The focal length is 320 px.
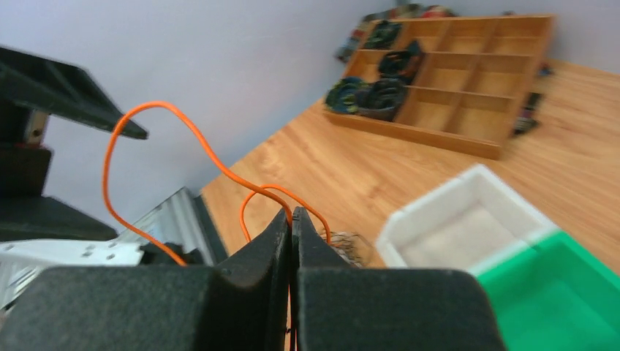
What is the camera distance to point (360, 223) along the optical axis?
532 millimetres

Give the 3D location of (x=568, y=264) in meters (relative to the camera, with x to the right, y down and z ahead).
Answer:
(0.287, 0.099, 0.342)

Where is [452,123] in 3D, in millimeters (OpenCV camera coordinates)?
(256, -89, 554)

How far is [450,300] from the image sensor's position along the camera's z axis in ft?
0.104

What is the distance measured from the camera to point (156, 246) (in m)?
0.478

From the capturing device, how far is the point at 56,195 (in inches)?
25.73

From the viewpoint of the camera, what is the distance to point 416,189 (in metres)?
0.528

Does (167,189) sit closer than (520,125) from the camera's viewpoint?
No

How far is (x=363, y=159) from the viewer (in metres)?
0.615

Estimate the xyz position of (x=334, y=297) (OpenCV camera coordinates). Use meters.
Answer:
(0.003, 0.013, 0.032)

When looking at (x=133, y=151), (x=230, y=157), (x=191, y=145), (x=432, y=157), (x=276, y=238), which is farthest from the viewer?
(x=230, y=157)

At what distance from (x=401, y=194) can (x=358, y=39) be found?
43.3 centimetres

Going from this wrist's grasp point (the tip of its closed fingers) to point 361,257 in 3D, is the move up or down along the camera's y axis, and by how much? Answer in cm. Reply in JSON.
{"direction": "down", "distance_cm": 11.1}

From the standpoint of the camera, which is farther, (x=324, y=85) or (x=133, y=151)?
(x=324, y=85)

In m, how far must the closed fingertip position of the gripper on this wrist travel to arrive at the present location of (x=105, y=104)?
0.168

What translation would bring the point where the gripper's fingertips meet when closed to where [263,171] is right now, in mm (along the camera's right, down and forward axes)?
(-92, -25, 560)

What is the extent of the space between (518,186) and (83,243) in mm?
632

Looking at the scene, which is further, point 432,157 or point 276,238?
point 432,157

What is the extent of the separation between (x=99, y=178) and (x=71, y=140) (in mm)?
102

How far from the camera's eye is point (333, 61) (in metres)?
0.807

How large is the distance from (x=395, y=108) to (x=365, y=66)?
0.199 metres

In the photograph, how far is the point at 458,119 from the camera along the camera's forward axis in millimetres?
560

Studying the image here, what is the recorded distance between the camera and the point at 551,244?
0.332 metres

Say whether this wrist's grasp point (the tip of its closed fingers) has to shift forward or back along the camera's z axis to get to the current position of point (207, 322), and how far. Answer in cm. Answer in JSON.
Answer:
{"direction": "back", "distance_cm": 11.6}

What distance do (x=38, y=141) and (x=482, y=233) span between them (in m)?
0.507

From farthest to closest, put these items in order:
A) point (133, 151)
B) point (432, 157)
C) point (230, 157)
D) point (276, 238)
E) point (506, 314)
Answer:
point (230, 157), point (133, 151), point (432, 157), point (506, 314), point (276, 238)

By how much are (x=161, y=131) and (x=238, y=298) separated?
726 millimetres
